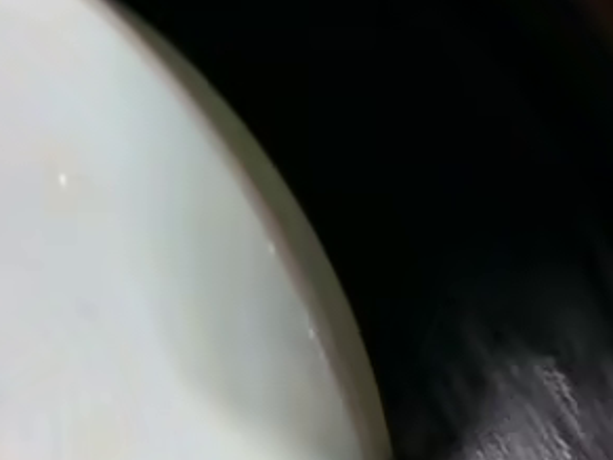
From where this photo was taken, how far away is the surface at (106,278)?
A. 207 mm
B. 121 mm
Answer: B. 121 mm
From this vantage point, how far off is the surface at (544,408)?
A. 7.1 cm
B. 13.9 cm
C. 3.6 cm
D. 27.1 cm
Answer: B. 13.9 cm
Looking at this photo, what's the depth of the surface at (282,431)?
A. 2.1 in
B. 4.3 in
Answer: B. 4.3 in
